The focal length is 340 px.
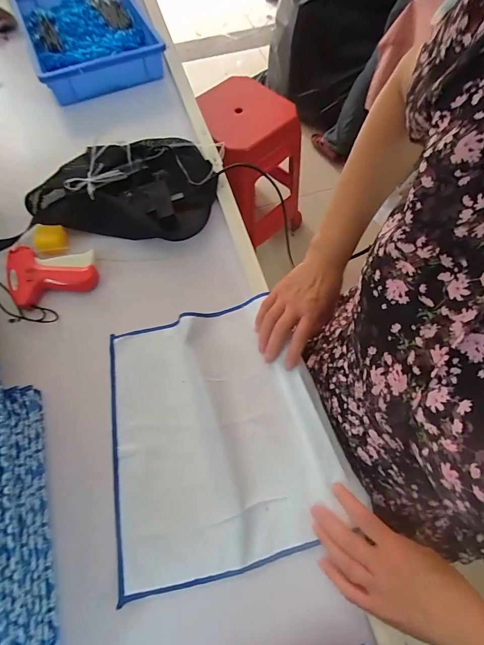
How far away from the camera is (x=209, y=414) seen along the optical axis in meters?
0.416

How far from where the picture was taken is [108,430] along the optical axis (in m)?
0.494

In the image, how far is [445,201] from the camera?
209mm

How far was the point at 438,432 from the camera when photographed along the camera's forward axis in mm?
210

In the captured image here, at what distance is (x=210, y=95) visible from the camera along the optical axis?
999 mm

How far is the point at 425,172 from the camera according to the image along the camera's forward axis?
219 millimetres

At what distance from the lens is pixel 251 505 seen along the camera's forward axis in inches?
14.91

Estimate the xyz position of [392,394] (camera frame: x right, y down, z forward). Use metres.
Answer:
(0.105, 0.051, 0.240)

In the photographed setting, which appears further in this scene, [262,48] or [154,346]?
[262,48]

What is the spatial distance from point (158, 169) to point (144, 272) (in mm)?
183

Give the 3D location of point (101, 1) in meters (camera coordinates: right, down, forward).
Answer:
(-0.304, -0.695, 0.743)

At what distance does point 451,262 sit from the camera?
0.210 meters

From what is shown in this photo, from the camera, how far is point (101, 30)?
0.714m

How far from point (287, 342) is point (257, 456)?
0.140 meters

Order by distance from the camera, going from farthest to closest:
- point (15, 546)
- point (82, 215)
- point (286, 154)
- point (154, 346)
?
1. point (286, 154)
2. point (82, 215)
3. point (154, 346)
4. point (15, 546)

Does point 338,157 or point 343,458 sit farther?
point 338,157

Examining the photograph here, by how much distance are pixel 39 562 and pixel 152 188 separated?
479 mm

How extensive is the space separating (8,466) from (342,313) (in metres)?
0.449

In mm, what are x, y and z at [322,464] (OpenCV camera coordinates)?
(92, 162, 392)

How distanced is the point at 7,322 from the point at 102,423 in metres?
0.189

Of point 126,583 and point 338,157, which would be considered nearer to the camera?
point 126,583

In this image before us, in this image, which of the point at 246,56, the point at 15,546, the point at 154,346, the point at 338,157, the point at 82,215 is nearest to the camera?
the point at 15,546

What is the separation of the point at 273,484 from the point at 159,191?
1.422 ft
